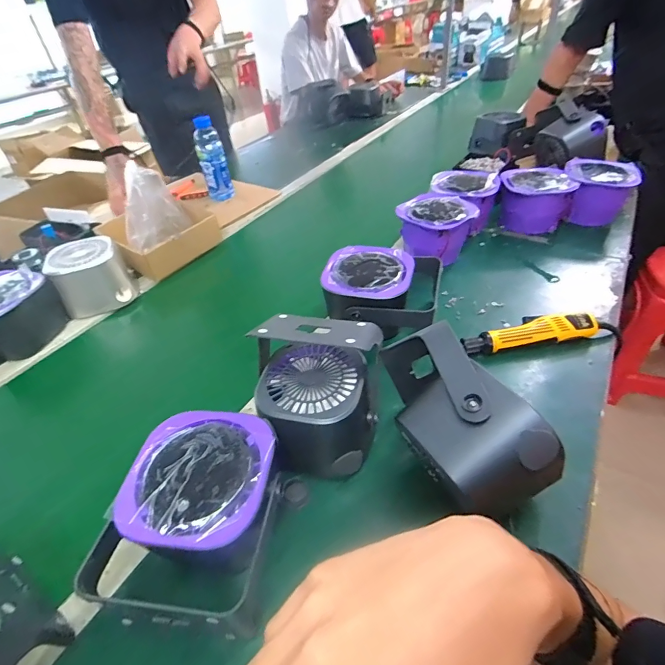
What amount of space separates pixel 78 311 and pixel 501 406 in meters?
0.76

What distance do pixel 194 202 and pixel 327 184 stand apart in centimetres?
124.9

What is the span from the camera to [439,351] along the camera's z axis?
1.339 ft

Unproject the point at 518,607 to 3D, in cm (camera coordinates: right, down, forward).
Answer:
(6.9, 10.1, 14.4)

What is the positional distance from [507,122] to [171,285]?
107.2 cm

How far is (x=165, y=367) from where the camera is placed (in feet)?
3.64

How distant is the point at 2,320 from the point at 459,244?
2.670 ft

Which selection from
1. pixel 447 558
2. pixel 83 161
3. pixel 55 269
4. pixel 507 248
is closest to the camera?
pixel 447 558

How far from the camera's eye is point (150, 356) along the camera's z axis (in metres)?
1.06

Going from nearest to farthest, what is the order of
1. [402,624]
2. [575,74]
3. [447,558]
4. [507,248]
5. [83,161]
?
1. [402,624]
2. [447,558]
3. [507,248]
4. [575,74]
5. [83,161]

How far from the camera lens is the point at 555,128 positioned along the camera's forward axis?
96.5cm

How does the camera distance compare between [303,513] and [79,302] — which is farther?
[79,302]

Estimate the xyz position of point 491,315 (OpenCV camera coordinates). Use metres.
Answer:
(0.272, -0.030, 0.667)

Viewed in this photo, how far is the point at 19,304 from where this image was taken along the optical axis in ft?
2.11

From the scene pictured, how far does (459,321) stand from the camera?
26.28 inches

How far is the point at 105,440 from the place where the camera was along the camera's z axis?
0.96 metres

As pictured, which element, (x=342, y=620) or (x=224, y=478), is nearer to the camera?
(x=342, y=620)

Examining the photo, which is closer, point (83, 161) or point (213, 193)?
point (213, 193)

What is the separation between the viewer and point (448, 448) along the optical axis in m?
0.35

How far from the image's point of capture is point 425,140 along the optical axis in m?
2.07

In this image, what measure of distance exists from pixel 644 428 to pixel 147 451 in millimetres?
1485

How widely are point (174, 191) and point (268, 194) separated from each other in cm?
30.6

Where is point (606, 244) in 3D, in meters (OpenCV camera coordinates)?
(0.567, -0.181, 0.805)
